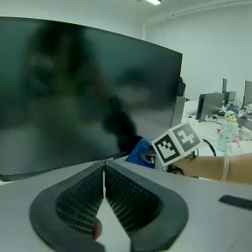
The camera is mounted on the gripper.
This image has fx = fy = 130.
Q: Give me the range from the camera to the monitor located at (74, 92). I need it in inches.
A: 10.0 in
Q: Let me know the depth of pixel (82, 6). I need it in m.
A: 2.162 m
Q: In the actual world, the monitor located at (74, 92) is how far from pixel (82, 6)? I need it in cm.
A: 350.2 cm
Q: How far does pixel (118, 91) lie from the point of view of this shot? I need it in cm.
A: 32.2 cm
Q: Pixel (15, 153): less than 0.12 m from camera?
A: No
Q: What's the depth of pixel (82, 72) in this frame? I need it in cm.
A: 24.7 cm
